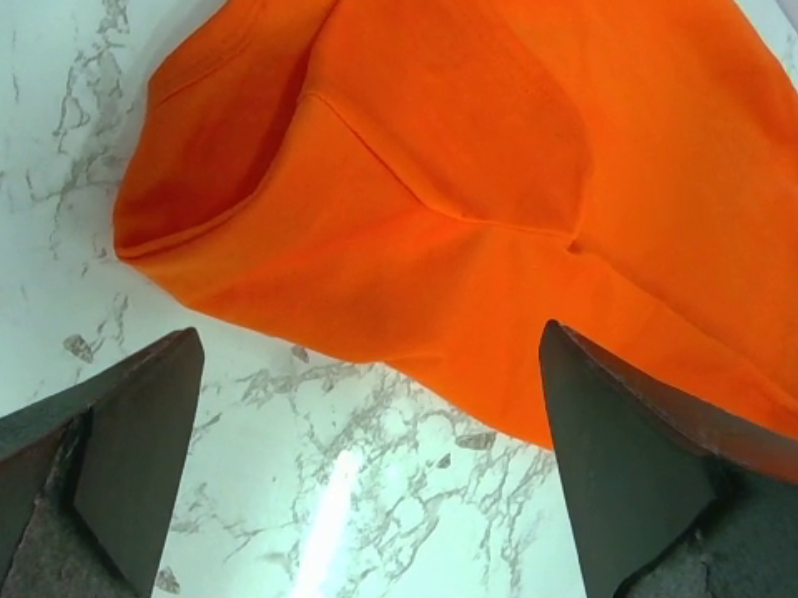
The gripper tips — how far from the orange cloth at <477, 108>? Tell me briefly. From the fingertips, the distance to the orange cloth at <477, 108> comes to 177 millimeters.
